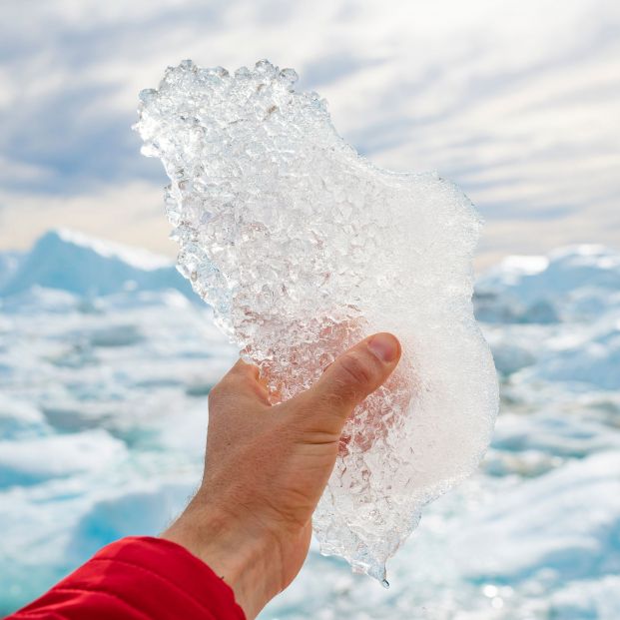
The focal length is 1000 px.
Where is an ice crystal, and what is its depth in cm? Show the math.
Location: (331, 285)
Edge pixels: (188, 61), (443, 488)
Size in the image = √((443 - 188)² + (488 - 61)²) = 497 px
Physical size ≈ 27.0 cm
Depth = focal length × physical size / size in the image = 1000 × 27.0 / 497 = 54.3 cm
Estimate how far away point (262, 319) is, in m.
0.55
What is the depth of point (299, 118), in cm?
55.1
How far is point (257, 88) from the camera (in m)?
0.55
